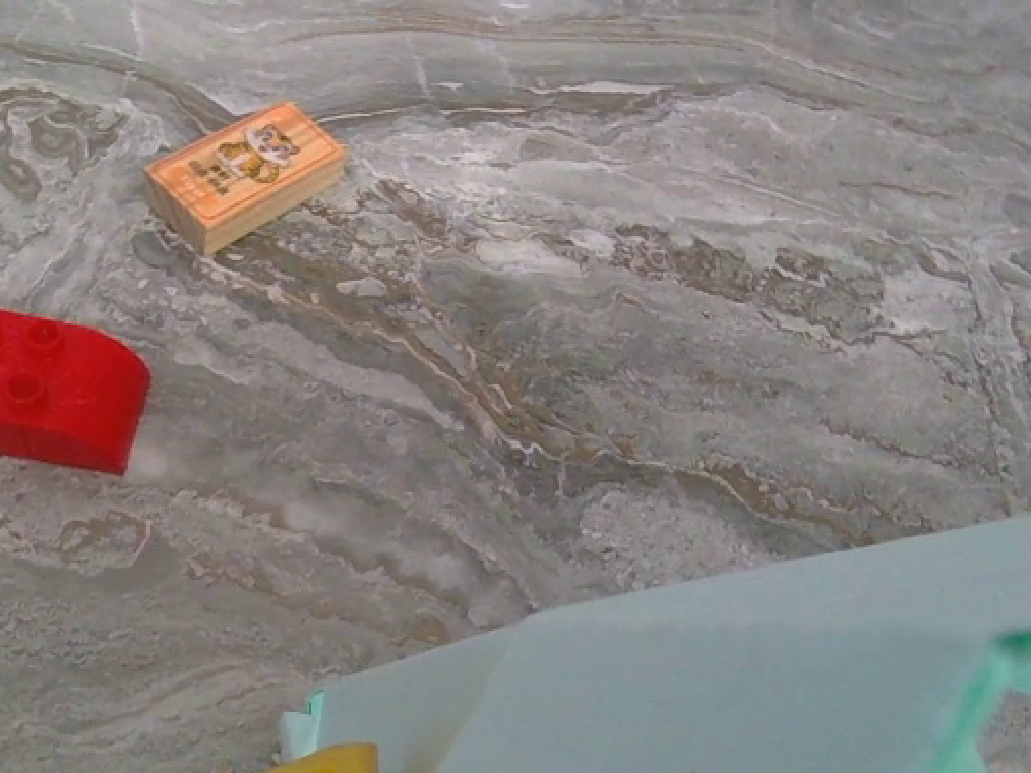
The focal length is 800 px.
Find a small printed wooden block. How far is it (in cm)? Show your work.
Pixel: (245, 173)
Edge pixels: (222, 129), (271, 217)
Span in pixels = √((271 − 222)² + (217 − 129)²) = 101 px
Actual span ≈ 3.2 cm
Distance from the camera = focal length × actual span ÷ span in pixels = 800 × 3.2 ÷ 101 = 25.3 cm
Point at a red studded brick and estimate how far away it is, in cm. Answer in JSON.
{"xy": [9, 383], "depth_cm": 19.2}
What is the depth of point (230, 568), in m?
0.21
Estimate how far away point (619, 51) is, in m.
0.35
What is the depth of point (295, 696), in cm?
19.7
